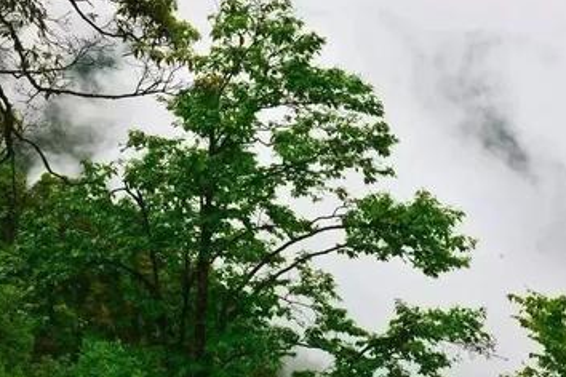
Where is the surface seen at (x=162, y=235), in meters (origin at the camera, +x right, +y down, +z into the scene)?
(-2.56, 0.98, 15.76)

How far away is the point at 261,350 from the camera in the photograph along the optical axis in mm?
16199

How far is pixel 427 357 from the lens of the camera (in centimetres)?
1608

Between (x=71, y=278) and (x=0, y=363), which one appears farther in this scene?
(x=0, y=363)

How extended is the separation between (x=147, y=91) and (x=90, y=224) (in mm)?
9526

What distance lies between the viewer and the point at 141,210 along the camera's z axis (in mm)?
16727

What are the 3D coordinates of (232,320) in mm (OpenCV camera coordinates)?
(-1155, 3010, 17224)

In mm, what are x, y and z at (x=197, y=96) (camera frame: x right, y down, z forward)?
(-1801, -1940, 15412)

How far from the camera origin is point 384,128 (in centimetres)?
1672

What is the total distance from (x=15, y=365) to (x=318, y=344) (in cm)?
1843

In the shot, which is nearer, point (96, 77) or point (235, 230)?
point (96, 77)

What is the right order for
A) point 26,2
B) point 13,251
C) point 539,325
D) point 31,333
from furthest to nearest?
1. point 31,333
2. point 539,325
3. point 13,251
4. point 26,2

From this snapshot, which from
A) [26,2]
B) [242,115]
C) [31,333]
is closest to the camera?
[26,2]

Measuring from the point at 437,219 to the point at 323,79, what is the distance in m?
3.93

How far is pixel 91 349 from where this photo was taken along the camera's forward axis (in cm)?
2515

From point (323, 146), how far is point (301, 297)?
4.00m

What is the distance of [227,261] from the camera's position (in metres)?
17.5

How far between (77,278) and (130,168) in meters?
3.03

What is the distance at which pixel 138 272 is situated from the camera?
17459mm

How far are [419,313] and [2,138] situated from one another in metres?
9.87

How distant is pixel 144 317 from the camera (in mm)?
18273

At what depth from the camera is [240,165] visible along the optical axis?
49.7ft

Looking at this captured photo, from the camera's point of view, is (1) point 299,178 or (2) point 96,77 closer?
(2) point 96,77
